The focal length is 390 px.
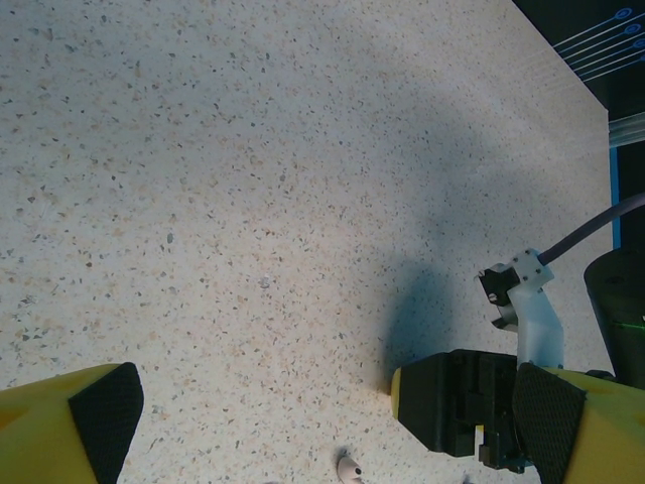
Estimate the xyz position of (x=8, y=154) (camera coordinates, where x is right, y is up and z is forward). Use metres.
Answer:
(-0.142, 0.039, 0.175)

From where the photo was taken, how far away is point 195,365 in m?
0.217

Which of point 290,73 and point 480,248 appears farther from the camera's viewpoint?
point 480,248

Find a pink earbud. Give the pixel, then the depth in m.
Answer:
(350, 469), 0.260 m

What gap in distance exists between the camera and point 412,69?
1.194 feet

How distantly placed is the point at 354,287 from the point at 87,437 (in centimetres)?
22.9

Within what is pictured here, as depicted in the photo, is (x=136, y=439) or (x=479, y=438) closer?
(x=136, y=439)

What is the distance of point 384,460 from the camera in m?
0.295

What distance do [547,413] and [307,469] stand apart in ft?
0.695

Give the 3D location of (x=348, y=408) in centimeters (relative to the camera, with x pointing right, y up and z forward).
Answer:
(1.8, -11.9, 27.9)

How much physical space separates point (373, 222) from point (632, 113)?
2.254 feet

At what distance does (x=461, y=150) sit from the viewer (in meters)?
0.399

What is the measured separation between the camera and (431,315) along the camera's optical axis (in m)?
0.346

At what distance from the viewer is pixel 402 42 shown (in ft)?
1.175

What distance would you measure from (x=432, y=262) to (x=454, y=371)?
0.122m

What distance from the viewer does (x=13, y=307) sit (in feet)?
0.561

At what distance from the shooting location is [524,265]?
0.246 metres

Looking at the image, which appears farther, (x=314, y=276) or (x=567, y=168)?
(x=567, y=168)
